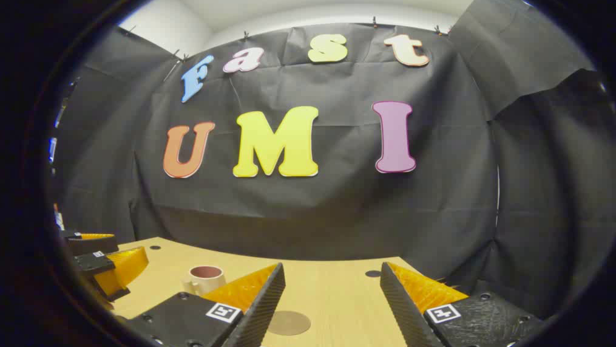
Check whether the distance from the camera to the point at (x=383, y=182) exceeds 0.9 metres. No
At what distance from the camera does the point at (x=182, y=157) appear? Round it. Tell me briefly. 0.85 metres.
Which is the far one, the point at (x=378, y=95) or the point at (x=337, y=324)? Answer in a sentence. It's the point at (x=378, y=95).
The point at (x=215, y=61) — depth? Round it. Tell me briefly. Somewhere near 0.99 metres.
